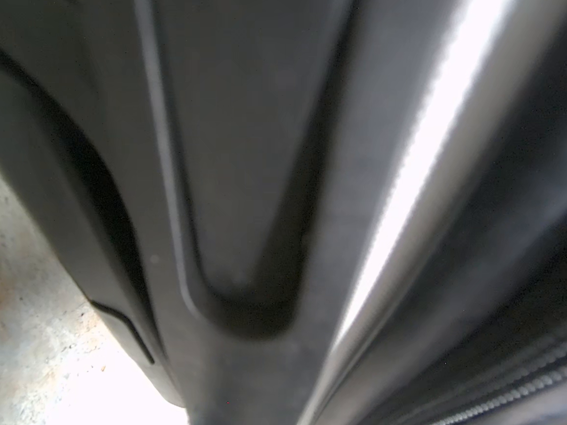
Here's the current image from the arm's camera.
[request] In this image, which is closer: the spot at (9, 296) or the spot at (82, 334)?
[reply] spot at (9, 296)
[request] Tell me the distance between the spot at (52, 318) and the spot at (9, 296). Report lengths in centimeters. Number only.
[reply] 1.8
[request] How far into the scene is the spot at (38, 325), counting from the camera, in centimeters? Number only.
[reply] 8.5
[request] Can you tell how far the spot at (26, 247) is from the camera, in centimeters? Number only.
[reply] 7.8
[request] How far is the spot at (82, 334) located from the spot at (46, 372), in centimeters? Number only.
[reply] 1.7
